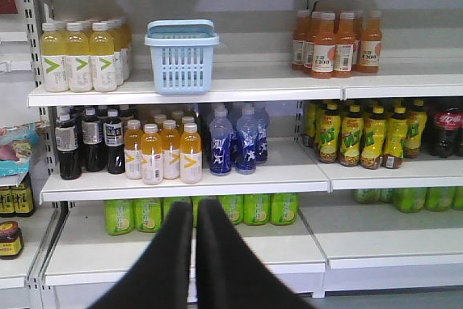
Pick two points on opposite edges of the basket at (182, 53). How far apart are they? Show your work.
Actual size ≈ 19.9 cm
Endpoints: (182, 20), (182, 94)
Size in pixels = 94 - 20 = 74 px
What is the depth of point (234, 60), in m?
1.44
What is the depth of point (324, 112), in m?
1.24
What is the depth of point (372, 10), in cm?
129.8
